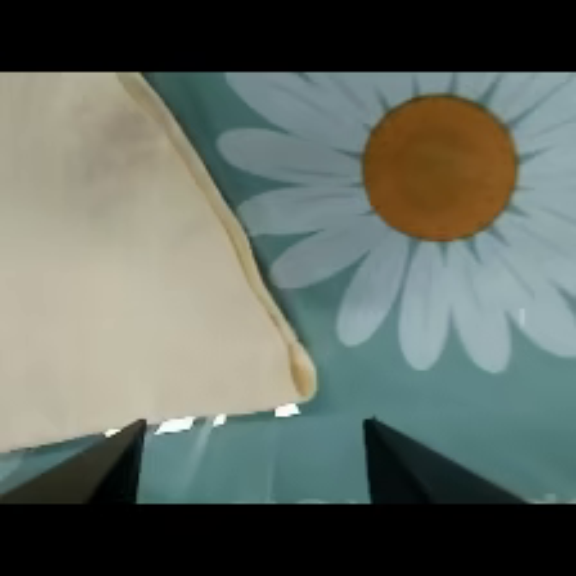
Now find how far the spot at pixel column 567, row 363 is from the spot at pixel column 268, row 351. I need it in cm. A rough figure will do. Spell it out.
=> nine centimetres
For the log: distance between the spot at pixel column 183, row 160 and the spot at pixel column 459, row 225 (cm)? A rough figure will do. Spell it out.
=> eight centimetres
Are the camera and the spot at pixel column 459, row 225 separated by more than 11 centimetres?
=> yep
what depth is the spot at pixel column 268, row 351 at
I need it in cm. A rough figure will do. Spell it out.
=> twenty-one centimetres
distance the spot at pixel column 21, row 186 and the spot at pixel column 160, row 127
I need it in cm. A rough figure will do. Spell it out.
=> six centimetres
